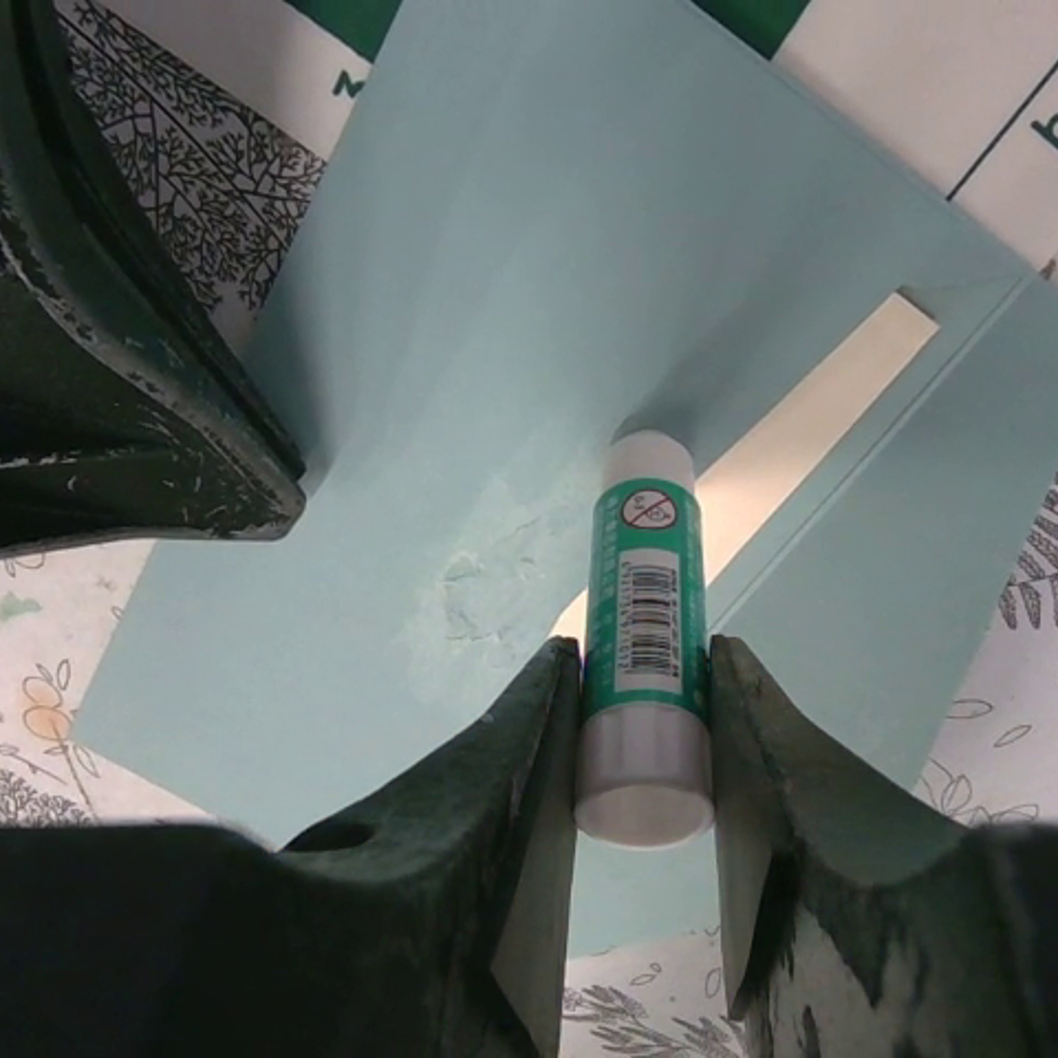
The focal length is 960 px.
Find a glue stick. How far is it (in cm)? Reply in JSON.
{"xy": [644, 754], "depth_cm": 12.7}
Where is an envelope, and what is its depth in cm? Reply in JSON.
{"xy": [611, 230], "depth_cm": 16.6}
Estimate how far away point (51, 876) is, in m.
0.033
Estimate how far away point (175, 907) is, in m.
0.032
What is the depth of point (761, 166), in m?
0.159
